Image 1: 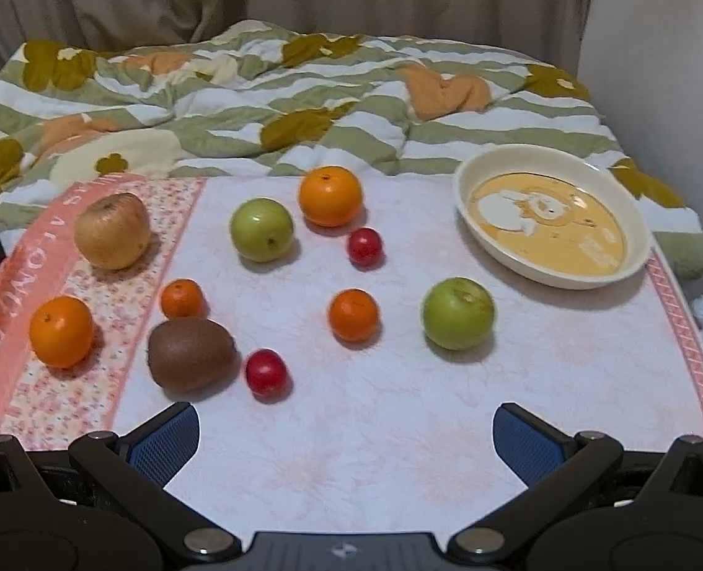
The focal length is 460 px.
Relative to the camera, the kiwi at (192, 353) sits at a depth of 294 mm.
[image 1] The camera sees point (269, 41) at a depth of 1173 mm.
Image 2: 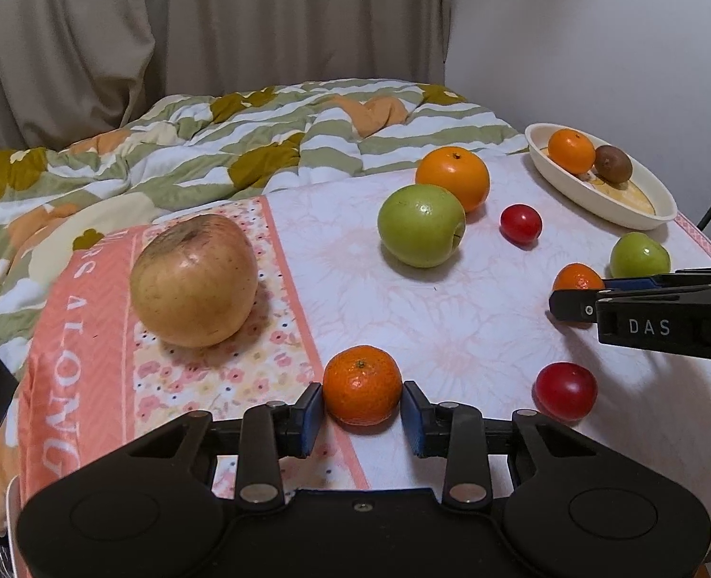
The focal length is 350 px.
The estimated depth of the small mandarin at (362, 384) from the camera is 137 mm.
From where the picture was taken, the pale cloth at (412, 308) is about 209 mm away.
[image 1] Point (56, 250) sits 409 mm from the camera.
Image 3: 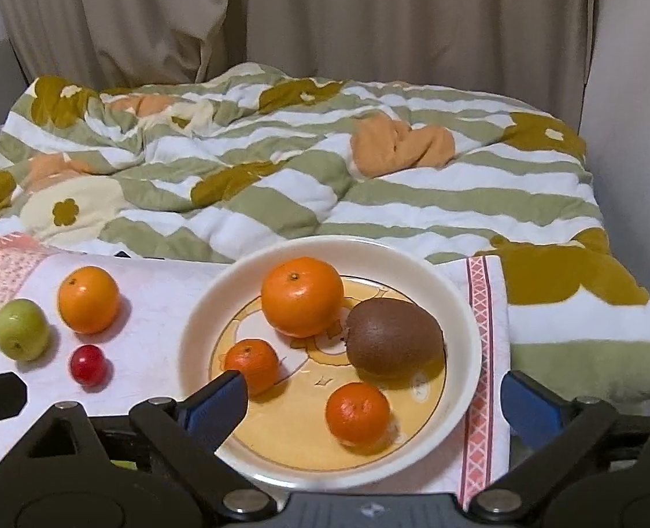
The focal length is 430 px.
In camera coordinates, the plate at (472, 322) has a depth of 268 mm.
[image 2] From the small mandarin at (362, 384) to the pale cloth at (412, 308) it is 83 mm.
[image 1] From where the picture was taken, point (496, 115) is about 935 mm away.
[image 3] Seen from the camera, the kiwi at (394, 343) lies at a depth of 256 mm.
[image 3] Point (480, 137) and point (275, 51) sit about 806 mm from each other.
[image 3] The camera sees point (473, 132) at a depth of 881 mm.
